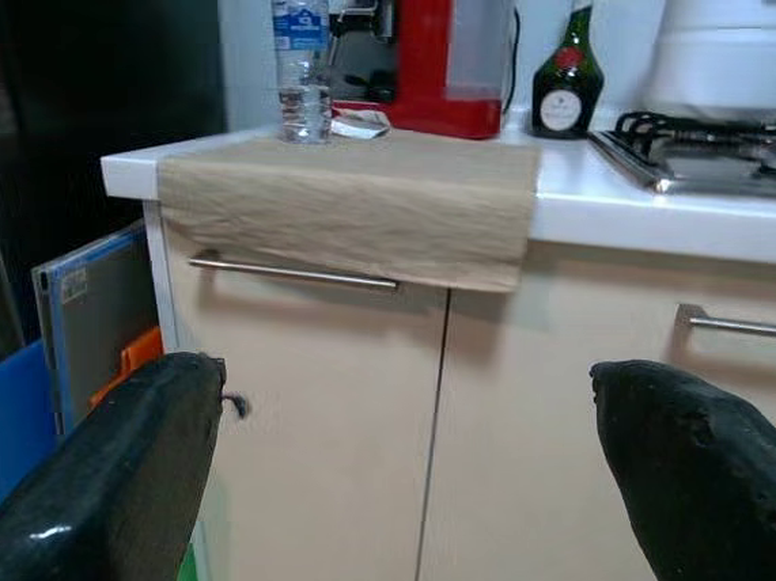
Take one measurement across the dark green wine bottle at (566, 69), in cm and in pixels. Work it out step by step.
True size ≈ 8.2 cm
Edge pixels: (540, 69), (600, 69)
Size in the image = 600 − 540 = 60 px
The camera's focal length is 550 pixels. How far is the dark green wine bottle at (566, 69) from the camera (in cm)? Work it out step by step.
Depth = focal length × true size / size in the image = 550 × 8.2 / 60 = 75.2 cm
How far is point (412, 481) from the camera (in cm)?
58.7
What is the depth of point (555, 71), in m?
0.784
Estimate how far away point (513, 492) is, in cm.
56.0
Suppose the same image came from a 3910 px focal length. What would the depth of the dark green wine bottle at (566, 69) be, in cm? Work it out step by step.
Depth = focal length × true size / size in the image = 3910 × 8.2 / 60 = 534.4 cm
